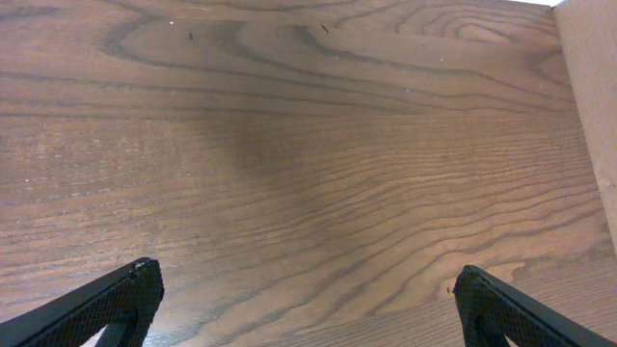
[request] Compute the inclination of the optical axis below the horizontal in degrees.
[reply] 70
